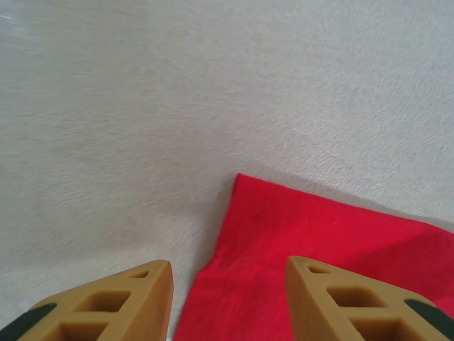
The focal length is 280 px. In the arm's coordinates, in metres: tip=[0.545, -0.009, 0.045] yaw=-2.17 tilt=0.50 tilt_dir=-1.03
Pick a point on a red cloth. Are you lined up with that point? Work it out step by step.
Red cloth: at (274, 222)
Spot straight below the gripper: (215, 252)
Offset right in the image ~ 0.026 m
Offset up in the image ~ 0.012 m
Image right, in the arm's axes = (cos(yaw), sin(yaw)) = (cos(-2.17), sin(-2.17)) = (-0.564, -0.826)
Image up, in the arm's axes = (-sin(yaw), cos(yaw)) = (0.826, -0.564)
Move = offset right * image right + offset up * image up = 0.026 * (-0.564, -0.826) + 0.012 * (0.826, -0.564) = (-0.005, -0.028) m
Target = tip + move = (0.545, -0.009) + (-0.005, -0.028) = (0.540, -0.037) m
Distance to move = sqrt((-0.005)**2 + (-0.028)**2) = 0.028 m
Lined up (within 0.02 m)? 0.028 >= 0.02, so no
